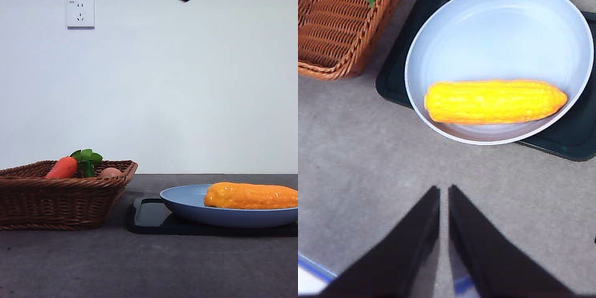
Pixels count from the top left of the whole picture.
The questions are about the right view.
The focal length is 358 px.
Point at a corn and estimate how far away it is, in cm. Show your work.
Location: (495, 100)
Edge pixels: (424, 104), (566, 99)
Apparent span = √((566 − 424)² + (104 − 99)²) = 142 px
Real span ≈ 13.6 cm
Distance from the camera = focal length × real span / apparent span = 358 × 13.6 / 142 = 34.3 cm
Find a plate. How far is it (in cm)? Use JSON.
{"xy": [500, 22], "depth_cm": 42.2}
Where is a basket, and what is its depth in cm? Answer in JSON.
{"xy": [312, 28], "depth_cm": 51.4}
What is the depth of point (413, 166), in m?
0.391
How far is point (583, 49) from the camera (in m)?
0.358
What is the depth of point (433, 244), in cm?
9.5
